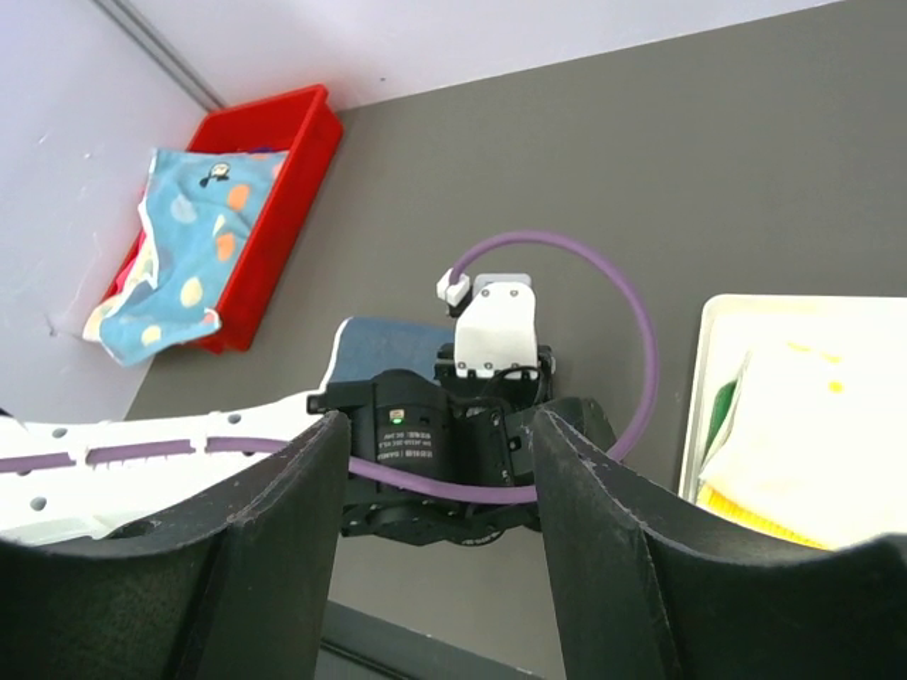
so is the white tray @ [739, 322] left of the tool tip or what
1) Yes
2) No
2)
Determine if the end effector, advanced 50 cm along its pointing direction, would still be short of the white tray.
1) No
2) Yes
1)
